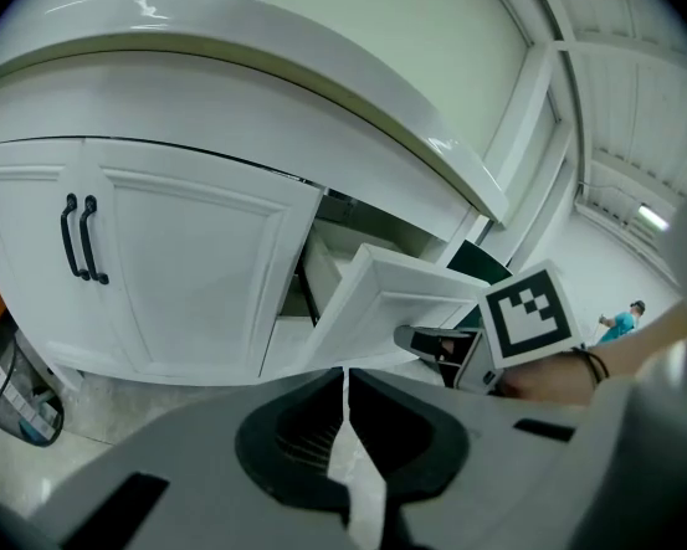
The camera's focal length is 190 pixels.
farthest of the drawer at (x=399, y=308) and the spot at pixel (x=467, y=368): drawer at (x=399, y=308)
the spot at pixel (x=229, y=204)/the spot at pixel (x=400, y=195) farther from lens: spot at pixel (x=400, y=195)
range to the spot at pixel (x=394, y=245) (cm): 47.1
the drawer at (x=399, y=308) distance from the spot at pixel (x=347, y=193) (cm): 15.9
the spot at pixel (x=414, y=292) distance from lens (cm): 18.7
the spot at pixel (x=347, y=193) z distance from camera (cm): 23.4
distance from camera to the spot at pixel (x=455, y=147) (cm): 20.2
